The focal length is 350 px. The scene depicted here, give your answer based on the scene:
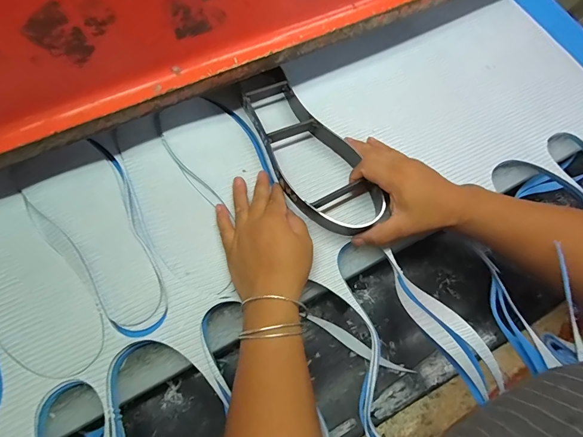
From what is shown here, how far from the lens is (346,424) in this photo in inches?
14.35

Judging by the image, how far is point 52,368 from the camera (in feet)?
1.130

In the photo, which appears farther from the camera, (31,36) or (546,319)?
(546,319)

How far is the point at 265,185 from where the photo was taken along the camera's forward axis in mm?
412

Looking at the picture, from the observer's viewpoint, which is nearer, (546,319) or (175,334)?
(175,334)

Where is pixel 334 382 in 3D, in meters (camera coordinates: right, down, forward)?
(0.047, 0.182, 0.388)

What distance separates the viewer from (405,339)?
0.410 m

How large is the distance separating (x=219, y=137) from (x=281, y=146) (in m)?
0.080

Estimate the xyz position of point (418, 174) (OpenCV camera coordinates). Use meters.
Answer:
(0.138, -0.048, 0.381)

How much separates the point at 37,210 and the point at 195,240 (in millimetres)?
176

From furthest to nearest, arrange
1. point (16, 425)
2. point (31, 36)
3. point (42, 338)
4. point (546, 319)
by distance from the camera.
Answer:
1. point (546, 319)
2. point (42, 338)
3. point (16, 425)
4. point (31, 36)

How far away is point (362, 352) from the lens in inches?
15.76

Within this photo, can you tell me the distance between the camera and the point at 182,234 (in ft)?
1.304

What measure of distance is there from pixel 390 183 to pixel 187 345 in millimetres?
270

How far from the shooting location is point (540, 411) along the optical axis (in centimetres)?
21.3

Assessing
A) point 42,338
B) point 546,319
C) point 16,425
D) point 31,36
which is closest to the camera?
point 31,36

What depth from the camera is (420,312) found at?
0.338 meters

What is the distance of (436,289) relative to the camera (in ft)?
1.434

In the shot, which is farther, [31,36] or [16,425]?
[16,425]

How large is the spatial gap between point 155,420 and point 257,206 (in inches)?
9.89

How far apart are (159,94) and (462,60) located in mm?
436

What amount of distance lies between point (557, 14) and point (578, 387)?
0.583 m

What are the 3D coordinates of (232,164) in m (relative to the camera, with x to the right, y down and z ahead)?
(-0.074, -0.067, 0.436)
